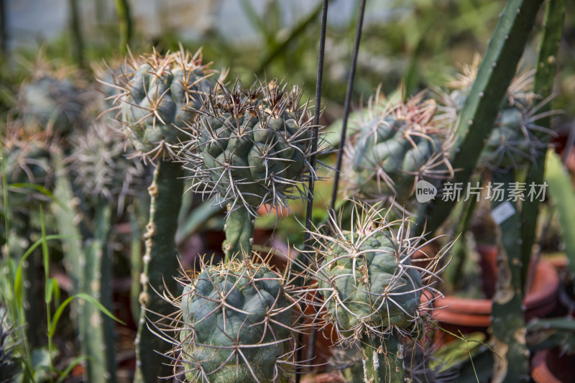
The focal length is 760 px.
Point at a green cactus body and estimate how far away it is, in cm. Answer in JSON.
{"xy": [373, 288], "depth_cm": 43.1}
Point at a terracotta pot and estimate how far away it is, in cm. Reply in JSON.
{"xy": [484, 306], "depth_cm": 75.2}
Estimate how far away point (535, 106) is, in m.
0.666
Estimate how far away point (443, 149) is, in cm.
56.6
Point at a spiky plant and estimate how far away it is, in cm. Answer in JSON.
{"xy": [158, 141], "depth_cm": 50.3}
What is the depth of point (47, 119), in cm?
80.4
